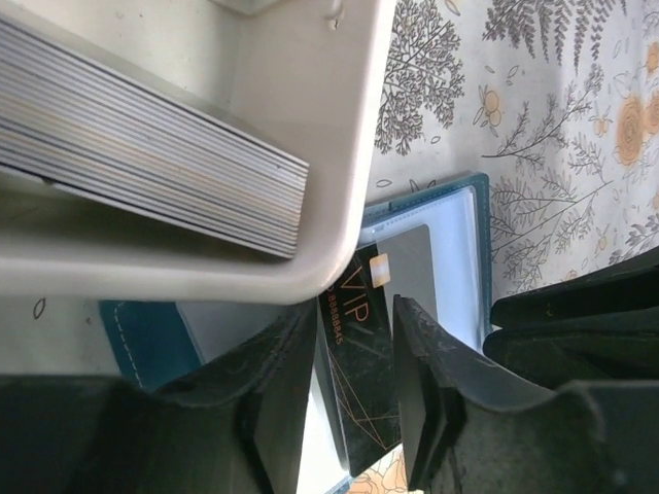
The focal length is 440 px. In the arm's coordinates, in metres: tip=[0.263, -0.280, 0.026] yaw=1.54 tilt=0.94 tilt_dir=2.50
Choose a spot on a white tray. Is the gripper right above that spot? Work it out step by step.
White tray: at (19, 241)
Spot straight below the gripper: (350, 305)
Gap right in the image: about -0.088 m
Gap up in the image: about 0.033 m
Image right, in the arm's axes = (cos(yaw), sin(yaw)) = (cos(1.54), sin(1.54)) = (0.031, 1.000)
Image up, in the arm's axes = (-sin(yaw), cos(yaw)) = (-1.000, 0.031)
Move = gap right * image right + gap up * image up = -0.088 * (0.031, 1.000) + 0.033 * (-1.000, 0.031) = (-0.036, -0.087) m
Goal = tip + move = (0.263, -0.280) + (-0.036, -0.087) = (0.227, -0.367) m
Length of the move = sqrt((-0.036)^2 + (-0.087)^2) = 0.094 m
Lined up (within 0.02 m)? 0.094 >= 0.02, so no
